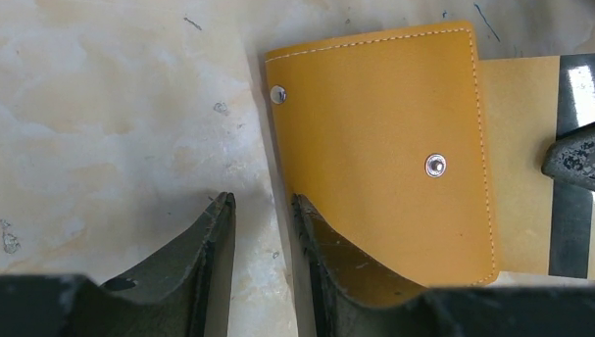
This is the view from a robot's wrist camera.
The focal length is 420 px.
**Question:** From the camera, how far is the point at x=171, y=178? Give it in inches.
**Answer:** 5.6

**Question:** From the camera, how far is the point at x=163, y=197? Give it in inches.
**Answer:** 5.6

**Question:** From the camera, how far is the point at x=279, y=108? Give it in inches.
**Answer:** 6.1

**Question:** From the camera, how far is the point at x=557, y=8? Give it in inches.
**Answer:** 9.7

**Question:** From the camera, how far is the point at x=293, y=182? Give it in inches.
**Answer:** 6.3

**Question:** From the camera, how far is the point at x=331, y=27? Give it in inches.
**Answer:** 6.8

